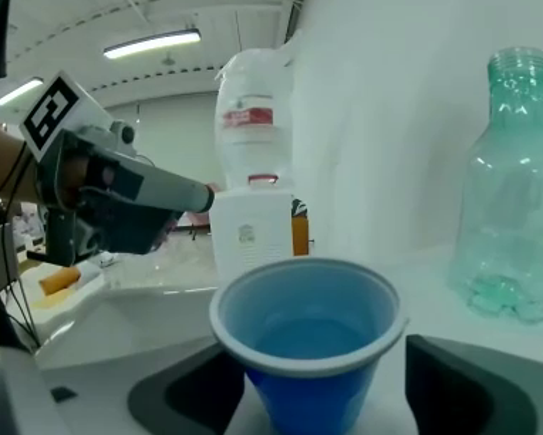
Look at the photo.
Point to the cup. <307, 346>
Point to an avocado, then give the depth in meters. Not in frame
